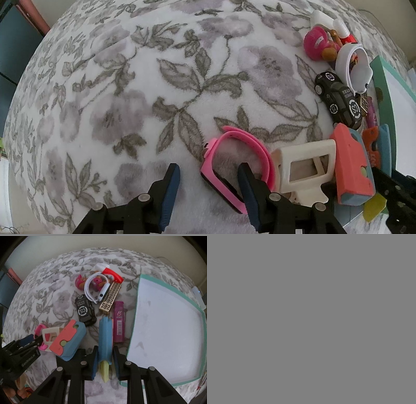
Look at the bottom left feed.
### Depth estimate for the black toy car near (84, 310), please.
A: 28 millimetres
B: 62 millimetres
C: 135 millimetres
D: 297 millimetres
C

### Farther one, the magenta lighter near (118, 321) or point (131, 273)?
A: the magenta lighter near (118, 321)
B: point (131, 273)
B

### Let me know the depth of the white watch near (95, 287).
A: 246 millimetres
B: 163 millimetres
B

